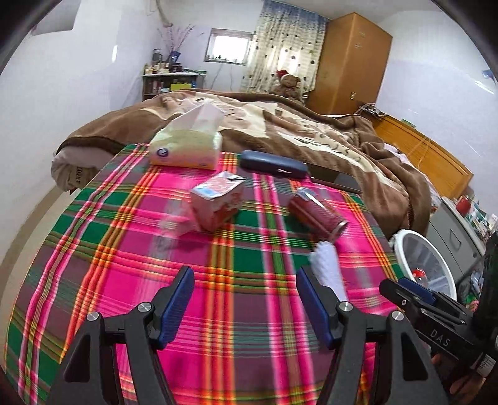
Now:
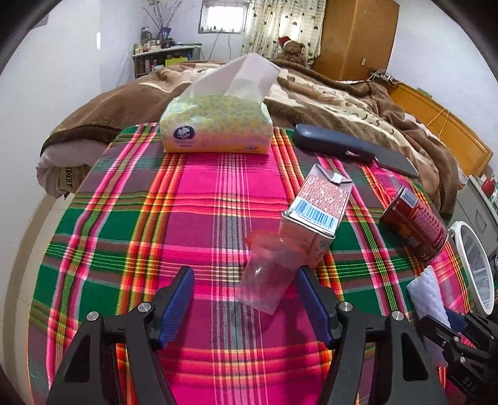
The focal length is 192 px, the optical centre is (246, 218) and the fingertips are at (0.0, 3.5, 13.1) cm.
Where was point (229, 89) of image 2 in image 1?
[193, 126]
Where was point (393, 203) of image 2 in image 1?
[292, 198]
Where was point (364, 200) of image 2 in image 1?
[279, 201]
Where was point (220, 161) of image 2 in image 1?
[183, 172]
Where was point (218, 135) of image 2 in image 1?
[182, 156]
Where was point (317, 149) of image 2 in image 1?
[255, 168]
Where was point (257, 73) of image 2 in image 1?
[212, 115]
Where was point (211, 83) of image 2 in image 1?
[183, 121]
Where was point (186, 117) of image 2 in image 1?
[165, 143]
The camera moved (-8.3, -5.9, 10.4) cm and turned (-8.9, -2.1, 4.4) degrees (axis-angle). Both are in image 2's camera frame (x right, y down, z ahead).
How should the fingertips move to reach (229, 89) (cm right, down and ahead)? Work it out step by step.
Same point in image 1: (193, 126)
Lens distortion: too large to triangulate
Depth ~ 19.3 cm
Right of the camera ~ -2.1 cm
Down from the camera ~ -15.5 cm
From the fingertips = (right, down, depth) - fingertips = (-2.1, -15.5, 19.3) - (0.0, 3.5, 13.1) = (-2.1, -19.0, 6.2) cm
Would the fingertips close on that exact spot? no
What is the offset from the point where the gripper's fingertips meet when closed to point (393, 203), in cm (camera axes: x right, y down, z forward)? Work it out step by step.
Same point in image 1: (292, 198)
Lens distortion: too large to triangulate
Depth ~ 15.9 cm
Right of the camera ~ 15.5 cm
Down from the camera ~ -1.6 cm
From the fingertips = (right, down, depth) - fingertips = (15.5, -1.6, 15.9) - (0.0, 3.5, 13.1) = (15.5, -5.1, 2.8) cm
Would the fingertips close on that exact spot? no
